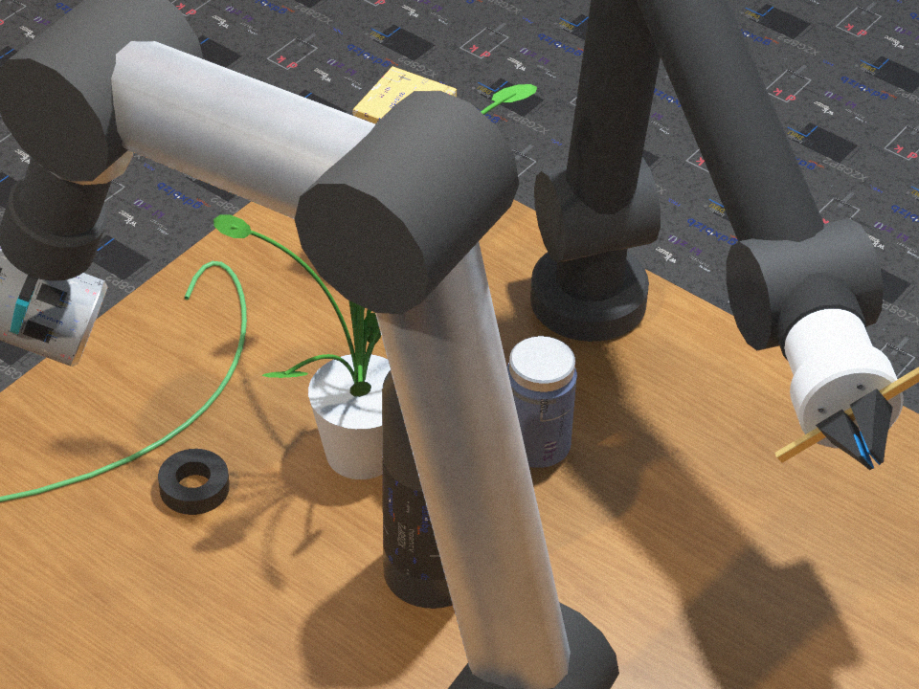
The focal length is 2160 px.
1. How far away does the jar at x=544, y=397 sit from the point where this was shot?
Approximately 1.9m.
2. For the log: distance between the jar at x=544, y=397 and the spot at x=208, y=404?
Approximately 0.3m.
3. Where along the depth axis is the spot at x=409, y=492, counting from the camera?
Approximately 1.8m.
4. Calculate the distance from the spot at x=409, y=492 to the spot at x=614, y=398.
Approximately 0.4m.
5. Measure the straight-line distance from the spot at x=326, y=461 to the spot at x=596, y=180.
Approximately 0.4m.
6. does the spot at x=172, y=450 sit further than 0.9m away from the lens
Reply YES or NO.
YES.
